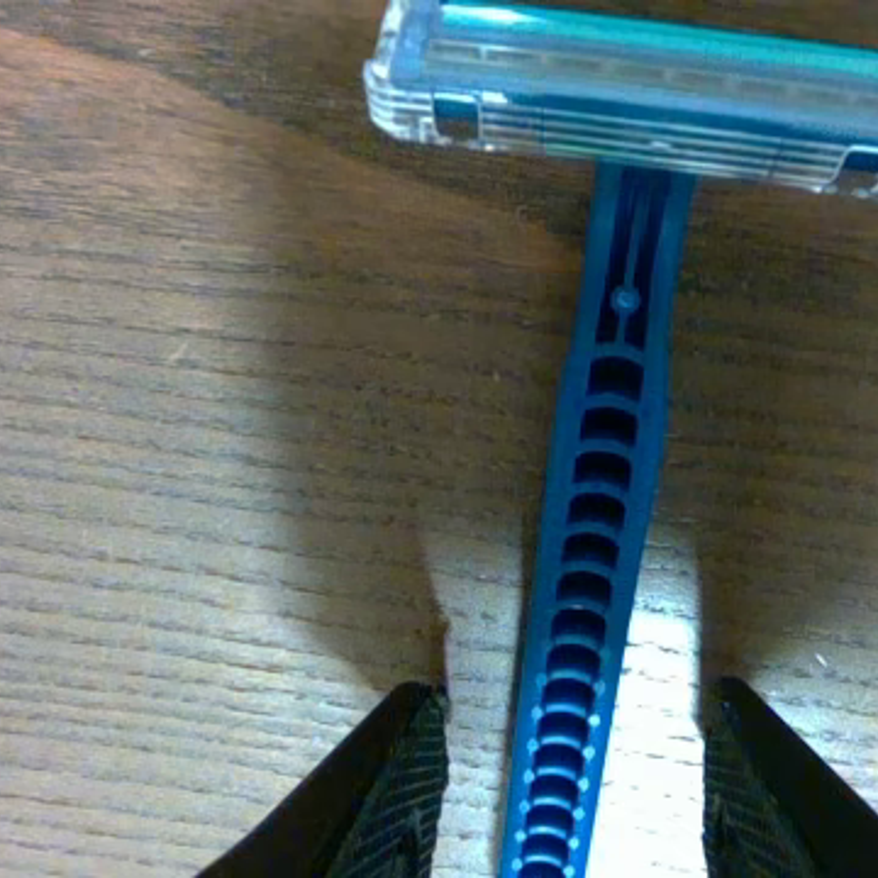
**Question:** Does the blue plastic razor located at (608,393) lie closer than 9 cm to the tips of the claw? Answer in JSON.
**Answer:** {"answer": true}

